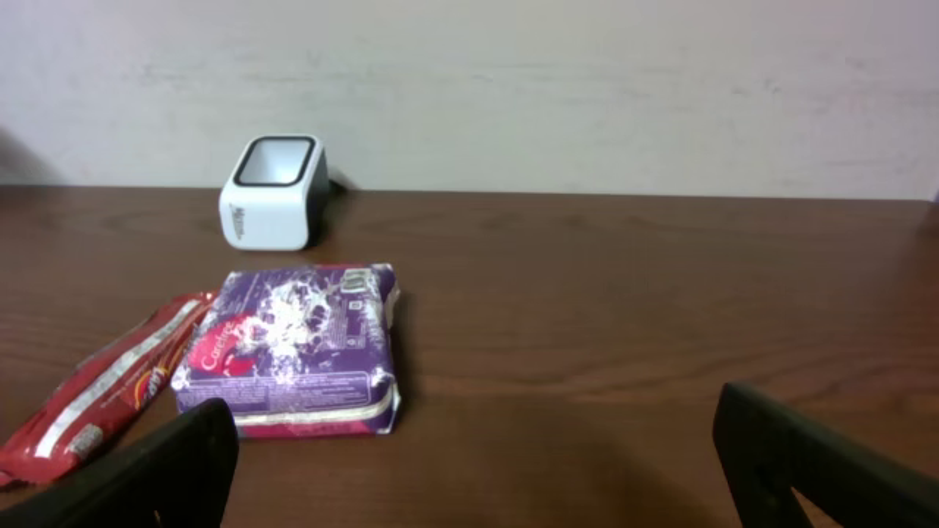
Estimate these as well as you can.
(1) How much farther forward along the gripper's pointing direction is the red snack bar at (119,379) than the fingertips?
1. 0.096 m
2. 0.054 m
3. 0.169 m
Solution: 3.
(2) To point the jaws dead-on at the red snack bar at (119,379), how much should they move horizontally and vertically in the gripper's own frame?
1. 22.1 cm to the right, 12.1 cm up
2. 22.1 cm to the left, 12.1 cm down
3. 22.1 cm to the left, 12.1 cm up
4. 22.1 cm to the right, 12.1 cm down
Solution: 2.
